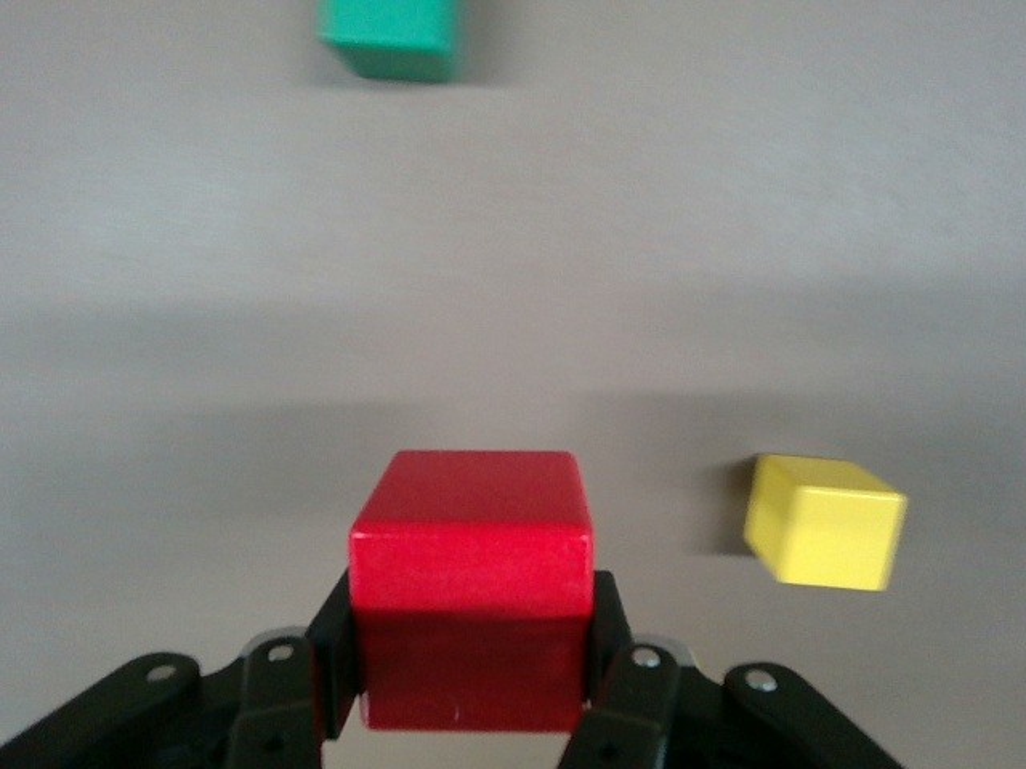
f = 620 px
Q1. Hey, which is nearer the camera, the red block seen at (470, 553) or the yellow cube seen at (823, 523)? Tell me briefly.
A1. the red block

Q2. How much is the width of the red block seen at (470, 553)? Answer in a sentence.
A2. It measures about 5.2 centimeters.

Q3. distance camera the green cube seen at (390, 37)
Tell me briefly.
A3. About 24.9 centimeters from the camera.

